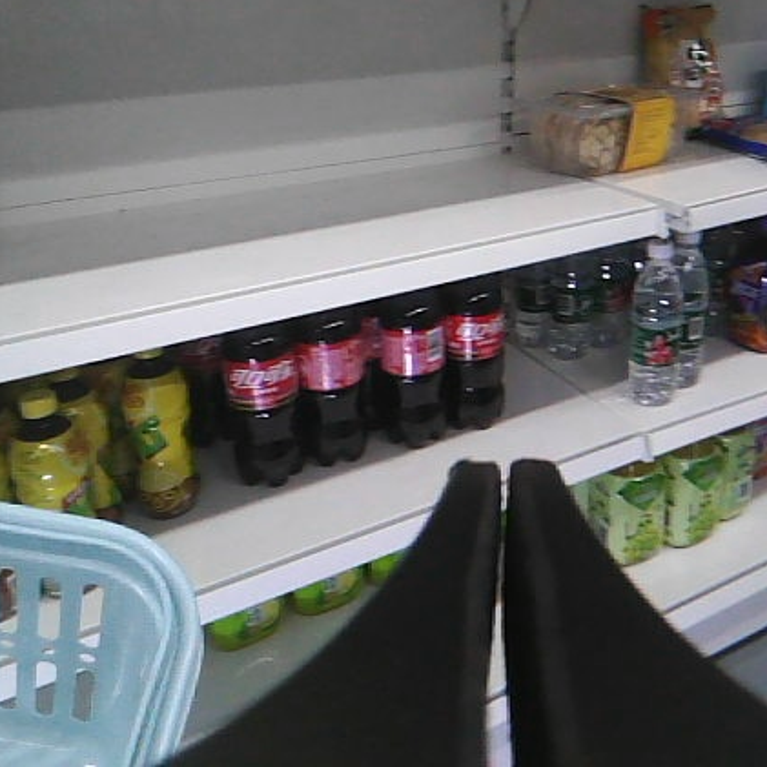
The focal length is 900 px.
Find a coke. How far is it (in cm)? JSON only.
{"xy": [261, 379], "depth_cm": 97.5}
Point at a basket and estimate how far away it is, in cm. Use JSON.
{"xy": [66, 658], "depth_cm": 39.2}
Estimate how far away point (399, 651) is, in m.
0.07
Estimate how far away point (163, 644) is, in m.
0.33
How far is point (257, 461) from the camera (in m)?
1.01
